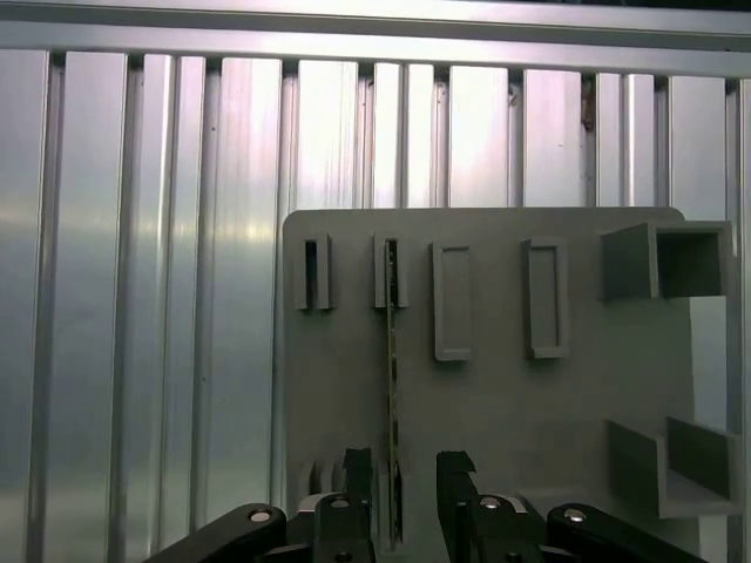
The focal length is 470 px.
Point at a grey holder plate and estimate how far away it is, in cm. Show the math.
Pixel: (520, 363)
Opposite edges: (284, 386), (691, 382)
Apparent span = √((691 - 284)² + (386 - 382)²) = 407 px
Real span ≈ 20.6 cm
Depth = focal length · real span / apparent span = 470 · 20.6 / 407 = 23.8 cm
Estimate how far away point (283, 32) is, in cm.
24.2
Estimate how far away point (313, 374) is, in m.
0.228
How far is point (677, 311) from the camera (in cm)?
23.6
